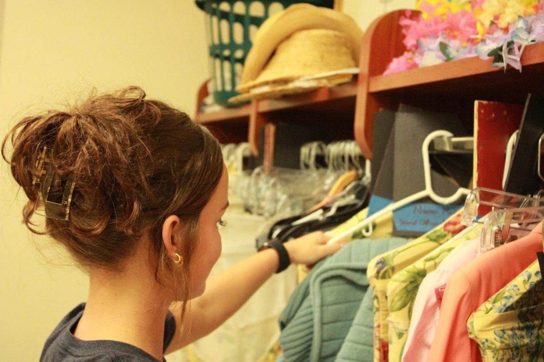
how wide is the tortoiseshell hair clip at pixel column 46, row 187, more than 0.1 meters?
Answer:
no
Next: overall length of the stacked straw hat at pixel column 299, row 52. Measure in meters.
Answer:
0.30 meters
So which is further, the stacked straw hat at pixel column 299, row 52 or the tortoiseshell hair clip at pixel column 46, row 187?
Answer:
the stacked straw hat
